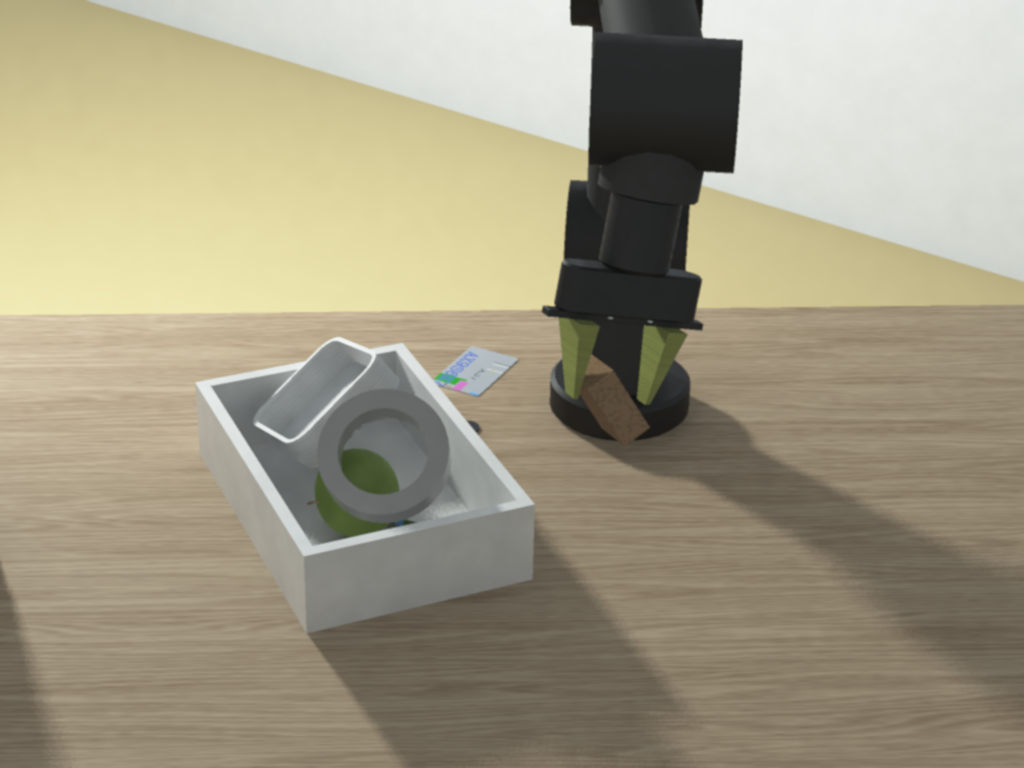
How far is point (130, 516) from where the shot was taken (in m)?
1.848

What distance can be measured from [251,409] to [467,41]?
9.766 feet

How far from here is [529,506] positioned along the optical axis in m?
1.737

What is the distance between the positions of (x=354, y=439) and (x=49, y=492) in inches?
11.08

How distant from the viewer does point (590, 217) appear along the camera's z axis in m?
1.895

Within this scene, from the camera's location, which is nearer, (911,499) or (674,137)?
(674,137)

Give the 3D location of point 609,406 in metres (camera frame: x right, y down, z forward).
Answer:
(0.076, 0.017, 1.642)

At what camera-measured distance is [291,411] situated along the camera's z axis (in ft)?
6.279

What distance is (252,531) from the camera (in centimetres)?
180.9

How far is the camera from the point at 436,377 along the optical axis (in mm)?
2071

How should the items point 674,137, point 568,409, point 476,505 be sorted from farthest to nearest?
point 568,409 → point 476,505 → point 674,137

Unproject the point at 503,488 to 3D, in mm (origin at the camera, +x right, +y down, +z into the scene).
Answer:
(-7, 87, 1768)

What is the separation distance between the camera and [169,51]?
5199mm

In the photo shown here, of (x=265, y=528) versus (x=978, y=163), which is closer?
(x=265, y=528)

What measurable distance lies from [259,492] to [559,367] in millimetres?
382

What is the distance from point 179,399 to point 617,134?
63.6 cm

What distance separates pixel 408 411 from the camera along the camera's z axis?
1.769 metres
